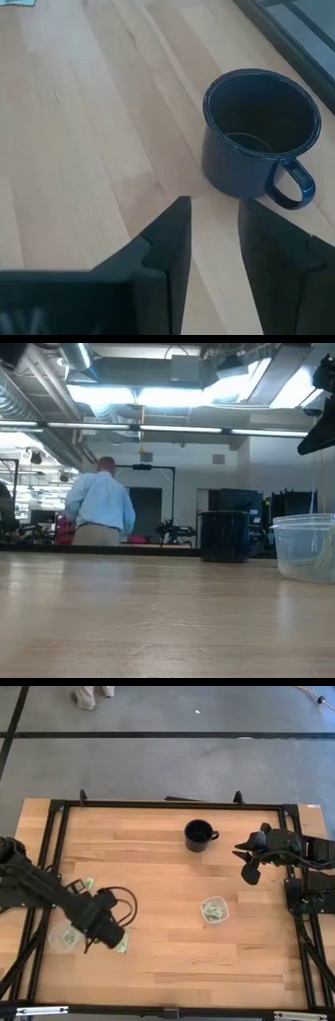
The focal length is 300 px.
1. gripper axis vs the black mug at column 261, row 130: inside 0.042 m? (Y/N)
N
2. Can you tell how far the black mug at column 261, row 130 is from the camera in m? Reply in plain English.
Its depth is about 0.332 m.
